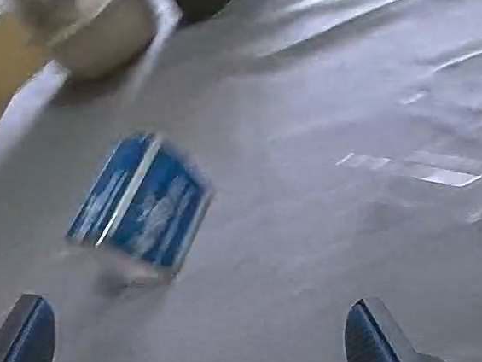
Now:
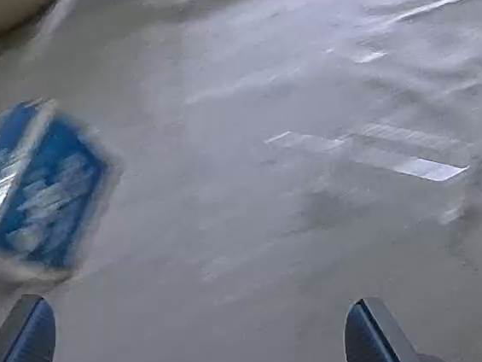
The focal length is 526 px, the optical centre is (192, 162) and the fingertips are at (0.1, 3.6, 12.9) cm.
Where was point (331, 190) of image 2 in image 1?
[386, 200]
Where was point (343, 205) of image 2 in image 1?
[396, 211]
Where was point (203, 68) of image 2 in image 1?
[280, 112]
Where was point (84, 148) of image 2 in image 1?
[186, 173]
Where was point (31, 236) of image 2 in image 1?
[144, 241]
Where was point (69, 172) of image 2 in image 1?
[175, 190]
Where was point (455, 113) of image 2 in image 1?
out of view
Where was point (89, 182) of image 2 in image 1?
[189, 200]
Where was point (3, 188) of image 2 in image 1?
[121, 202]
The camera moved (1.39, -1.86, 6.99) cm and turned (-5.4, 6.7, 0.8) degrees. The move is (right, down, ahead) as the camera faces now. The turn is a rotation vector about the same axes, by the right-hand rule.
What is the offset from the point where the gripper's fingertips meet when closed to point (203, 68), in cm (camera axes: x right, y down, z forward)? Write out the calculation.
Same point in image 1: (280, 112)
Lens distortion: too large to triangulate
Depth by eye ≈ 33.1 cm
Right of the camera = (x - centre x) × depth / focal length = (203 - 192) × 33.1 / 526 = 0.7 cm
Down from the camera = (y - centre y) × depth / focal length = (68 - 162) × 33.1 / 526 = -5.9 cm
From the fingertips = (right, down, depth) - fingertips = (0.7, -5.9, 33.1) - (0.1, 3.6, 12.9) = (0.6, -9.5, 20.2) cm
Between the fingers? no
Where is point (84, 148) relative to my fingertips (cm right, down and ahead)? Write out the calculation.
Same point in image 1: (186, 173)
Lens distortion: small
With the camera's turn undone = (186, 173) rotated by (5.4, -6.7, -0.8) degrees = (124, 124)
Parallax in x = 124 - 84 = 40 px
Pixels from centre = 124 - 192 = -68 px
Depth = (focal length × move right - pixels from centre × move ahead) / parallax = (526 × 1.39 - (-68) × 6.99) / 40 = (731.14 - (-475.32)) / 40 = 1206.46 / 40 = 30.2 cm
Right of the camera = (x - centre x) × depth / focal length = (84 - 192) × 30.2 / 526 = -6.2 cm
Down from the camera = (y - centre y) × depth / focal length = (148 - 162) × 30.2 / 526 = -0.8 cm
From the fingertips = (right, down, depth) - fingertips = (-6.2, -0.8, 30.2) - (0.1, 3.6, 12.9) = (-6.3, -4.4, 17.3) cm
Between the fingers? no
